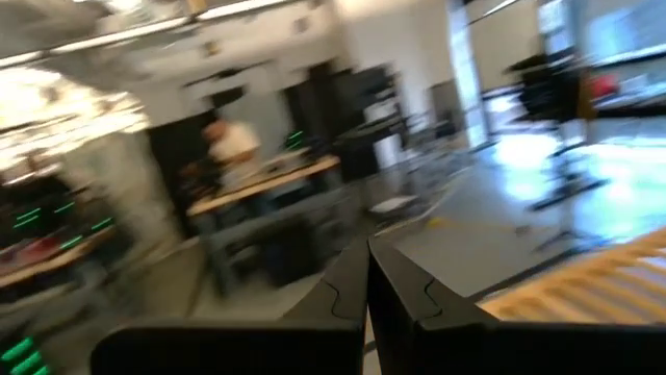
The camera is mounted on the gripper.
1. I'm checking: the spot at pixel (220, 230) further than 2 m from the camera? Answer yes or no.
yes
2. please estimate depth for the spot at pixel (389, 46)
around 4.10 m
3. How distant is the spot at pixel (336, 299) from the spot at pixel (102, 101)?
around 4.48 m
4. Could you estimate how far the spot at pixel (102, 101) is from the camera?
around 3.63 m
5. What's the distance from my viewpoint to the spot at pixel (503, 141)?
around 3.92 m
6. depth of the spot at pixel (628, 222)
around 1.99 m
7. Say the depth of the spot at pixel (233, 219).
around 2.81 m
